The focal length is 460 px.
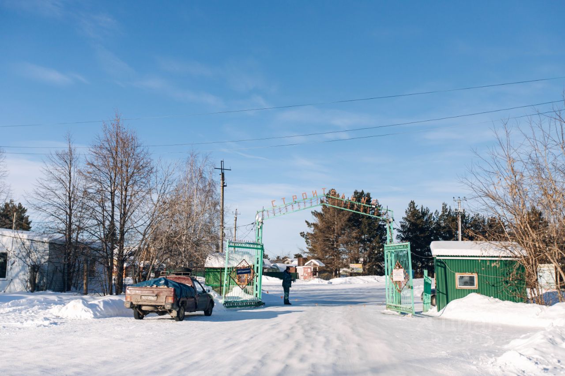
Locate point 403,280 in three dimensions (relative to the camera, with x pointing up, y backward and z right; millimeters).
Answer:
(-3968, -19969, 5193)

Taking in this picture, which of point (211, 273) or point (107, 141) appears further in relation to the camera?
point (211, 273)

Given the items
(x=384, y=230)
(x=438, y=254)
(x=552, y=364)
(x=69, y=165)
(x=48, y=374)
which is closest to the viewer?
(x=48, y=374)

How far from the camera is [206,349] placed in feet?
31.6

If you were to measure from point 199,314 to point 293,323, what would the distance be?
529 centimetres

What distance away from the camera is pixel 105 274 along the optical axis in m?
25.5

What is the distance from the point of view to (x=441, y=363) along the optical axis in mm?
9047

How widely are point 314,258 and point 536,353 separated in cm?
6497

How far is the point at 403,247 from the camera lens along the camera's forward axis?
2017 centimetres

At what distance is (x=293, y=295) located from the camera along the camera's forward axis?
117 feet

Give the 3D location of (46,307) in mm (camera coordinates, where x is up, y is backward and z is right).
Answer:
(-4377, -16984, -8648)

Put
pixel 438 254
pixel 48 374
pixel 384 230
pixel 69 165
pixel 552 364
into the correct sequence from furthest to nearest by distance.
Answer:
pixel 384 230
pixel 69 165
pixel 438 254
pixel 552 364
pixel 48 374

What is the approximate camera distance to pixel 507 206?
19.7m

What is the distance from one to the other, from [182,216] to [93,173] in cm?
848

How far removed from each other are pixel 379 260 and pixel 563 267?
45578mm

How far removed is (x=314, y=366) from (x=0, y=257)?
25.5 meters

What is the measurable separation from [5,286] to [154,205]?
10.4 m

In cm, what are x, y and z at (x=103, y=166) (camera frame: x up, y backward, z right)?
(110, -2412, -933)

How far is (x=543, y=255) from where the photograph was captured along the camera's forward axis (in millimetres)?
19047

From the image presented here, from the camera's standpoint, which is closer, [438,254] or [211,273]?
[438,254]

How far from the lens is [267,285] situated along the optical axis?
52469mm

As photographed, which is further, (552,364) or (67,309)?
(67,309)

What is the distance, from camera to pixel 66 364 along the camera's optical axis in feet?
25.2
